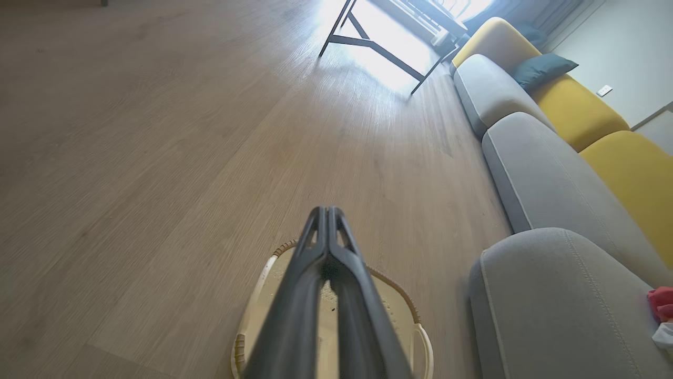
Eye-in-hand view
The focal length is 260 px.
Prompt: Say how far the point at (486, 156) is from the teal cushion at (541, 68). Answer in m. Format: JSON
Response: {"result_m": 1.26}

Prompt: Is the dark-legged table at (368, 44) further away from the camera than the teal cushion at (541, 68)? Format: JSON
Response: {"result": false}

Prompt: Out of the point at (594, 45) and the point at (370, 219), which one is the farther away? Format: JSON
Response: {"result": "point at (594, 45)"}

Prompt: I need the actual distance from the dark-legged table at (368, 44) to the point at (370, 219), not the on-screen one. Answer in m. Format: JSON
Response: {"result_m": 1.15}

